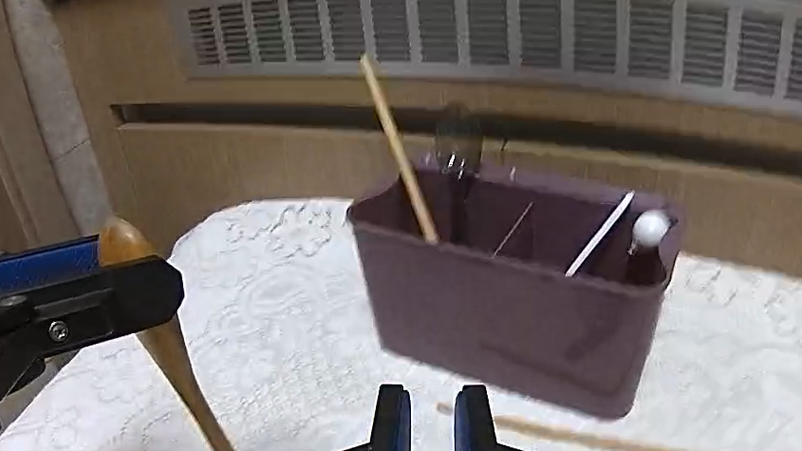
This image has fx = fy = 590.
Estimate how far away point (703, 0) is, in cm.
31.3
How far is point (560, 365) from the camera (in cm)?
31.2
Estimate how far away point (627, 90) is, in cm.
36.6
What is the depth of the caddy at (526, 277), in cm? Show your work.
Actual span ≈ 17.4 cm
Opposite edges: (349, 224), (659, 317)
Span in the image = √((659 − 349)² + (317 − 224)²) = 324 px
Distance from the camera = focal length × actual span / span in the image = 590 × 17.4 / 324 = 31.7 cm
